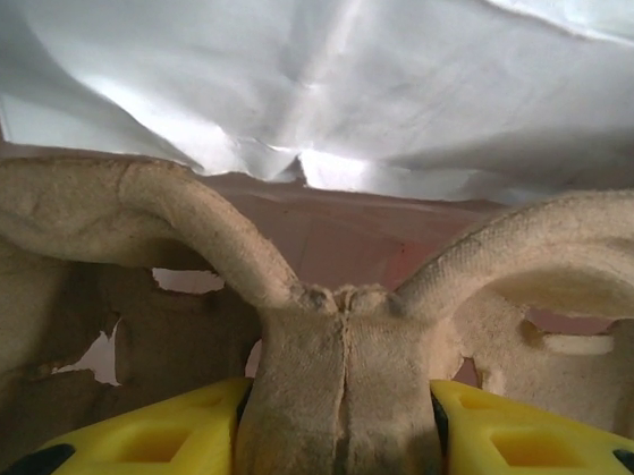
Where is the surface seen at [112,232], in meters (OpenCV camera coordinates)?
(-0.037, -0.001, 0.081)

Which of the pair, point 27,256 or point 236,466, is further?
point 27,256

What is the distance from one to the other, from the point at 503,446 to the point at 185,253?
0.221 feet

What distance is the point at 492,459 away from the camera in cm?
5.9

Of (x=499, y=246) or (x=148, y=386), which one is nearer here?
(x=499, y=246)

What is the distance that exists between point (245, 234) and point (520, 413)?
2.12 inches

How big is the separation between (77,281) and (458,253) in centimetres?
8.9

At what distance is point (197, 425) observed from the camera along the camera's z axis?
7.0 centimetres

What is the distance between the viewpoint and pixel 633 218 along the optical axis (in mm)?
72

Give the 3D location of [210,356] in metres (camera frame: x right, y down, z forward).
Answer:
(-0.025, 0.028, 0.104)

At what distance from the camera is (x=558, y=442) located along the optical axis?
0.211 feet

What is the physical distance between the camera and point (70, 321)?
11.0cm

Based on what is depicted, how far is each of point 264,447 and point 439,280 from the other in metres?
0.037

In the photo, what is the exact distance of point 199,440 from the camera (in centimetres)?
6.6

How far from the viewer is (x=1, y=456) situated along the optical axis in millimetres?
104

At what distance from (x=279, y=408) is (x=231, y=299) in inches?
1.48

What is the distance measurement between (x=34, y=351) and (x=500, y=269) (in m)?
0.105

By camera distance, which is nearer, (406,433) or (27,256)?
(406,433)

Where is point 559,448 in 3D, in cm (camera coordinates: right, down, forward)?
(3.6, 3.1, 6.4)

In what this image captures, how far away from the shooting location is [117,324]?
0.111 metres

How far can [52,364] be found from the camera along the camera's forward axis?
110mm
